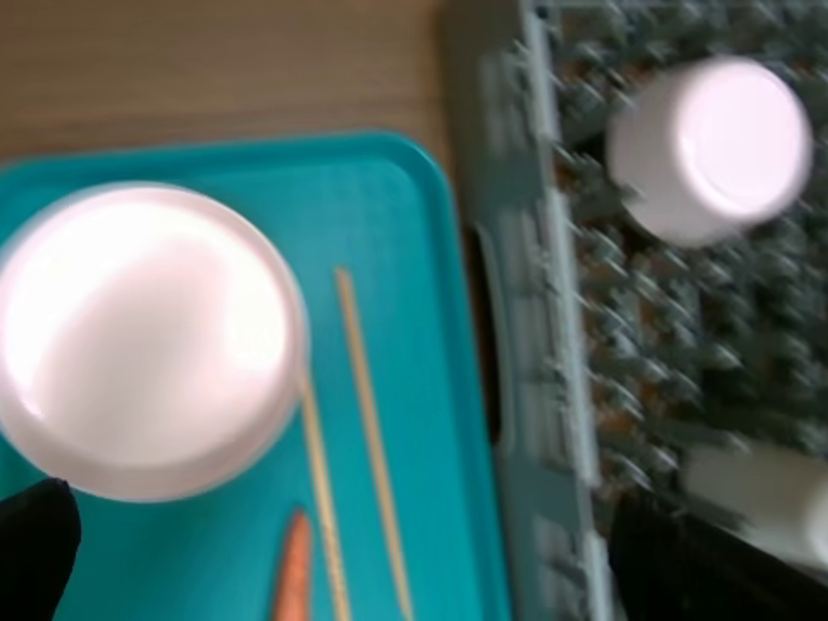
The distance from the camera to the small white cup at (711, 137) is 0.33m.
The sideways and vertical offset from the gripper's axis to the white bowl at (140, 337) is 0.13m to the left and 0.09m down.
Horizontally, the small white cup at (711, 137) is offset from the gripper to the right.
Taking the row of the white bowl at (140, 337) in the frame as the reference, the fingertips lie below it.
